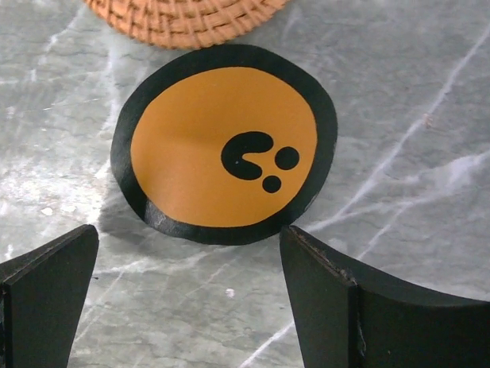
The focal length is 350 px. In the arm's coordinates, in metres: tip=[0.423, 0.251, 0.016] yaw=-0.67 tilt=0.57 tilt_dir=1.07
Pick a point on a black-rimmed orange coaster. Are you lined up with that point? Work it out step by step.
Black-rimmed orange coaster: at (225, 137)
Spot straight below the gripper: (189, 227)
Gap right in the image ≈ 0.016 m
Gap up in the image ≈ 0.042 m
Image right, in the arm's axes = (cos(yaw), sin(yaw)) = (cos(-0.67), sin(-0.67)) = (0.784, -0.621)
Image up, in the arm's axes = (-sin(yaw), cos(yaw)) = (0.621, 0.784)
Move = gap right · image right + gap up · image up = 0.016 · (0.784, -0.621) + 0.042 · (0.621, 0.784) = (0.039, 0.023) m
Goal = tip + move = (0.423, 0.251) + (0.039, 0.023) = (0.462, 0.274) m
Distance to move = √(0.039² + 0.023²) = 0.045 m
Lined up (within 0.02 m)? 0.045 ≥ 0.02, so no
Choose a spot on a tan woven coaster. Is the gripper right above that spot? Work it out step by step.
Tan woven coaster: at (174, 24)
Spot straight below the gripper: (189, 227)
Gap right in the image ≈ -0.004 m
Gap up in the image ≈ 0.082 m
Image right, in the arm's axes = (cos(yaw), sin(yaw)) = (cos(-0.67), sin(-0.67)) = (0.784, -0.621)
Image up, in the arm's axes = (-sin(yaw), cos(yaw)) = (0.621, 0.784)
Move = gap right · image right + gap up · image up = -0.004 · (0.784, -0.621) + 0.082 · (0.621, 0.784) = (0.048, 0.067) m
Goal = tip + move = (0.423, 0.251) + (0.048, 0.067) = (0.471, 0.318) m
Distance to move = √(0.048² + 0.067²) = 0.082 m
Lined up (within 0.02 m)? 0.082 ≥ 0.02, so no
